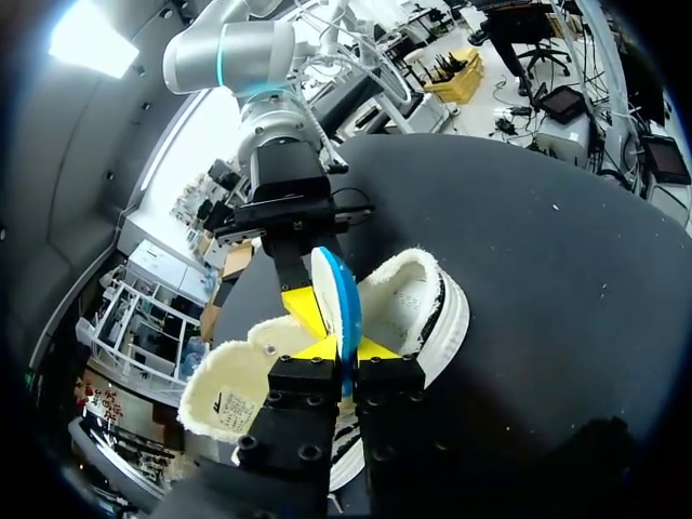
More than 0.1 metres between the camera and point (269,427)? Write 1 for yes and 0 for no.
0
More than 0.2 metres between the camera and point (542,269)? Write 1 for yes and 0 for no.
0
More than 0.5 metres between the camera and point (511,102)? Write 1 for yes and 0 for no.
1
